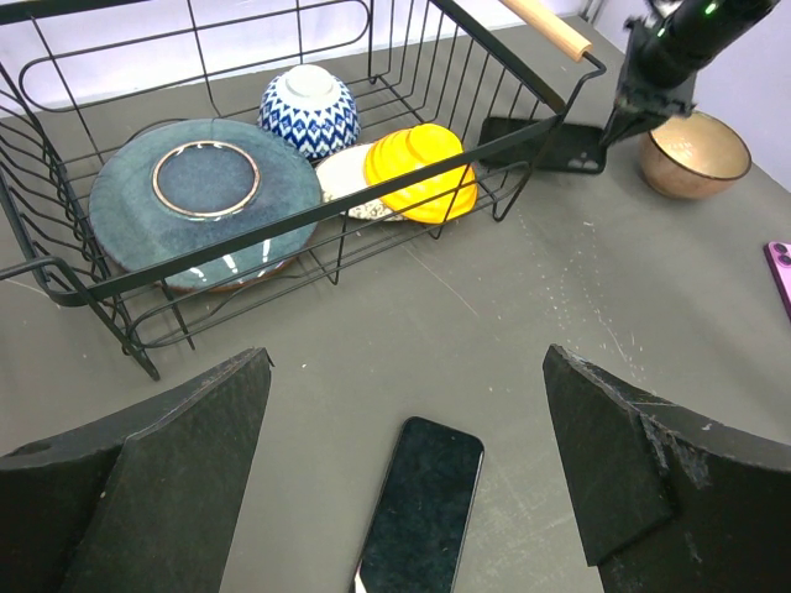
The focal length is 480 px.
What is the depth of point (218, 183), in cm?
44.1
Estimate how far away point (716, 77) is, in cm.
73.2
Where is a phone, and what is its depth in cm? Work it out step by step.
Pixel: (410, 555)
Edge pixels: (378, 502), (465, 530)
Size in pixels = sqrt((465 - 378)**2 + (530 - 502)**2) = 91 px
True size ~ 6.9 cm
Distance = focal length * true size / size in pixels = 480 * 6.9 / 91 = 36.4 cm
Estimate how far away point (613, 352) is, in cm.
47.8
